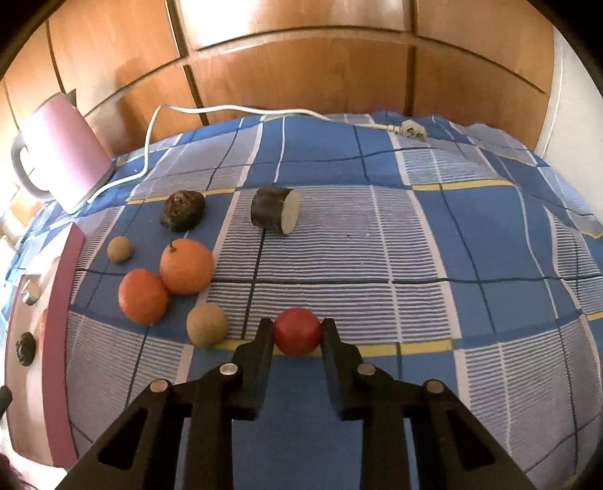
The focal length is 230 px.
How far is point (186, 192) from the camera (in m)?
0.199
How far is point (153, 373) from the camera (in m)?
0.121
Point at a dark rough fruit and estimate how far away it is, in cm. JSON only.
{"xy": [183, 213], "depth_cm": 18.8}
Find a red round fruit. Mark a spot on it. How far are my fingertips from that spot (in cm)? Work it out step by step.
Where the fingertips would meet: at (298, 326), depth ≈ 12.9 cm
Red round fruit: at (296, 325), depth ≈ 10.6 cm
Ahead = object depth - fingertip depth = 10.6 - 12.9 = -2.3 cm
Right of the fingertips ≈ -0.1 cm
Down from the fingertips ≈ -0.7 cm
Straight-line distance = sqrt(ahead^2 + right^2 + down^2) = sqrt((-2.3)^2 + (-0.1)^2 + (-0.7)^2) = 2.4 cm
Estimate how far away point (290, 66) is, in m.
0.282
